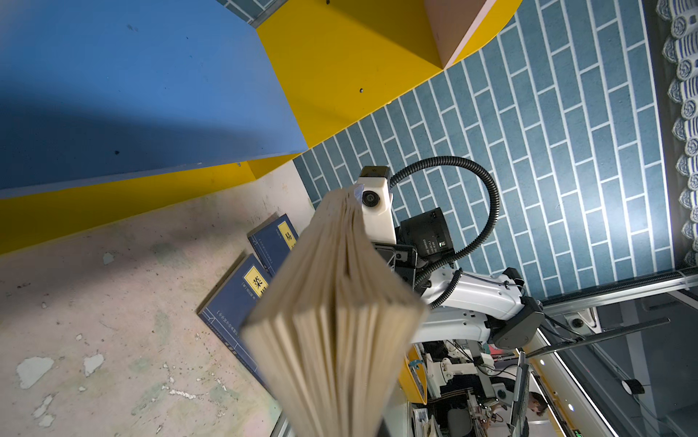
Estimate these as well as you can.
Q1. I'd like the distance from the camera to the spot at (x=374, y=97).
(A) 41.2 cm (B) 19.8 cm (C) 178.2 cm (D) 85.7 cm
A1. (A)

Q2. Guess how far the spot at (x=555, y=83) is from the lens.
(A) 91.1 cm (B) 57.3 cm (C) 36.1 cm
A2. (B)

Q3. Determine whether the spot at (x=331, y=154) is positioned at a distance of less than 100 cm from the camera.
(A) Yes (B) No
A3. (A)

Q4. Need depth of the spot at (x=565, y=29) from the camera.
(A) 54.2 cm (B) 37.6 cm (C) 26.1 cm
A4. (A)

Q5. What is the distance between the camera and the spot at (x=506, y=337)?
(A) 105.2 cm (B) 26.1 cm (C) 66.1 cm (D) 41.5 cm
A5. (D)

